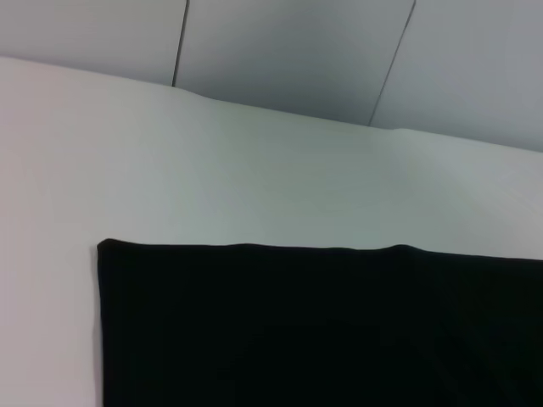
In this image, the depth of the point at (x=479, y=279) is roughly 48.1 centimetres.
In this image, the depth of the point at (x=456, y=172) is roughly 72.9 centimetres.
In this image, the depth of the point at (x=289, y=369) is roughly 32.2 centimetres.
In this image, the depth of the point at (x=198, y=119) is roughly 65.8 centimetres.
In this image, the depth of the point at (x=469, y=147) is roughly 85.5 centimetres.
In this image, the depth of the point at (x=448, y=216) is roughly 58.8 centimetres.
